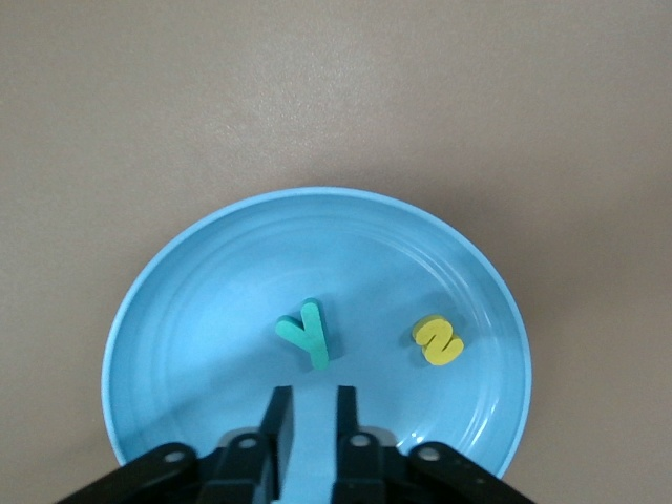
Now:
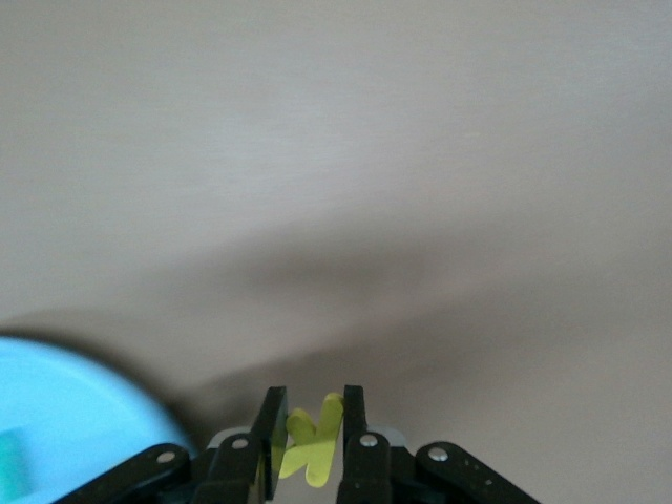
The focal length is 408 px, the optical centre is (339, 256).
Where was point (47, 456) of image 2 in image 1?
[349, 321]
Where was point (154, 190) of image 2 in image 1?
[440, 33]
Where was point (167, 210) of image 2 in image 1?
[453, 54]
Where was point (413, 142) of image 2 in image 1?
out of view
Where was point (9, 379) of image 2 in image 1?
[313, 244]
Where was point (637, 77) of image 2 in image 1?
out of view
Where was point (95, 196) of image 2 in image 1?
[379, 45]
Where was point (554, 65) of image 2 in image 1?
out of view
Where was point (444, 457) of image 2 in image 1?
on the gripper
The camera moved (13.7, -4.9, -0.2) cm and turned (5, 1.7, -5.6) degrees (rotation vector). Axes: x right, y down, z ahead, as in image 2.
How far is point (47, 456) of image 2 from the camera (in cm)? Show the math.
Same point in image 1: (349, 321)
Lens distortion: small
Corrected for the turn = (349, 321) rotated by (-5, -1.7, 5.6) degrees = (329, 358)
Parallax in x = 329 − 47 = 282 px
Pixels from centre = 329 − 339 = -10 px
Depth = (focal length × move right − pixels from centre × move ahead) ÷ parallax = (408 × 13.7 − (-10) × (-0.2)) ÷ 282 = (5589.6 − 2) ÷ 282 = 5587.6 ÷ 282 = 19.8 cm
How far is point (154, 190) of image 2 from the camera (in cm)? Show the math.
Same point in image 1: (440, 33)
Lens distortion: small
Corrected for the turn = (440, 33) rotated by (-5, -1.7, 5.6) degrees = (442, 88)
Parallax in x = 442 − 154 = 288 px
Pixels from centre = 442 − 339 = 103 px
Depth = (focal length × move right − pixels from centre × move ahead) ÷ parallax = (408 × 13.7 − 103 × (-0.2)) ÷ 288 = (5589.6 − (-20.6)) ÷ 288 = 5610.2 ÷ 288 = 19.5 cm
